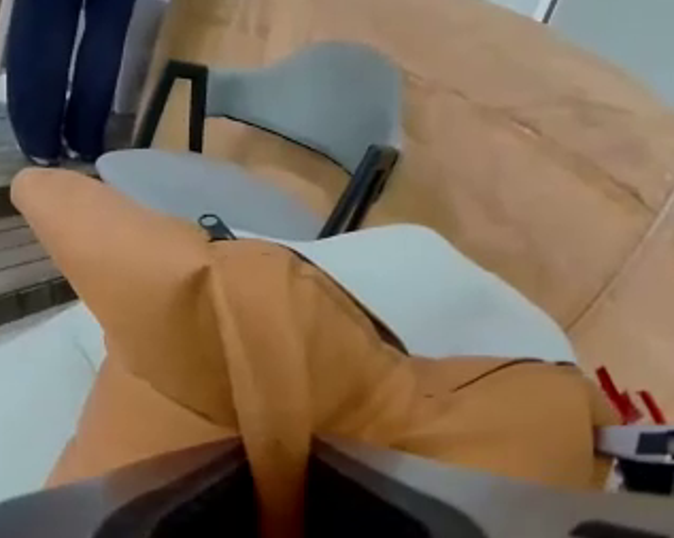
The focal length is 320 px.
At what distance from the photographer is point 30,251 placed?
0.609 metres

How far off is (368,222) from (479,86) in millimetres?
407

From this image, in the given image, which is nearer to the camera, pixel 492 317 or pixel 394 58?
pixel 492 317

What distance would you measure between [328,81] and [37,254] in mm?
862

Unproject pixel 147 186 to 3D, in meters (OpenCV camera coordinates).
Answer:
(-0.306, -0.140, 0.457)

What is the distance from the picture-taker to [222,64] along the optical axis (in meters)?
0.872

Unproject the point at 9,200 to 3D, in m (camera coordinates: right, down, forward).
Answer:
(-0.936, -0.210, 0.626)

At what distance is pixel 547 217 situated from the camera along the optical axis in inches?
25.44

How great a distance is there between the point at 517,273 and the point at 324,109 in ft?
1.862

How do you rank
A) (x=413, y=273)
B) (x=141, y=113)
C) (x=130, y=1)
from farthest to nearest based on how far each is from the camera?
(x=141, y=113) > (x=130, y=1) > (x=413, y=273)

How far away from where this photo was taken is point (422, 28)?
2.095 feet

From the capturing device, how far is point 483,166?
67.8cm

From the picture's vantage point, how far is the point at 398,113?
0.615m

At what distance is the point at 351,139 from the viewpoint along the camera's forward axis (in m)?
0.673

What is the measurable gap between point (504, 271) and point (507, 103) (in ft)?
1.186

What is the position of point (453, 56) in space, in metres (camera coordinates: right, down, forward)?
(0.271, -0.461, 0.632)

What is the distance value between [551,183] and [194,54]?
1112 mm

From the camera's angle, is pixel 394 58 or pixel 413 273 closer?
pixel 413 273

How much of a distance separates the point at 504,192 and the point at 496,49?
30.4cm

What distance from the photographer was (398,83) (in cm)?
63.5

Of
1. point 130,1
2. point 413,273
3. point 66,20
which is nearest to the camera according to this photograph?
point 413,273

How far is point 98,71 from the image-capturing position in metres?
0.707

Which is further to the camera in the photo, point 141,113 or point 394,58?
point 141,113
